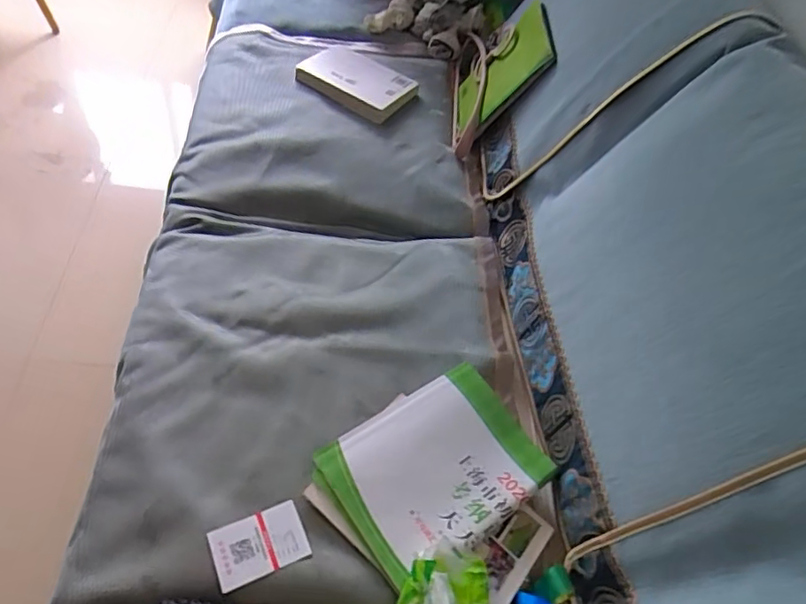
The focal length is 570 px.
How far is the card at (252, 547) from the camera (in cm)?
64.2
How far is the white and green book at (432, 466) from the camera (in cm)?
72.6
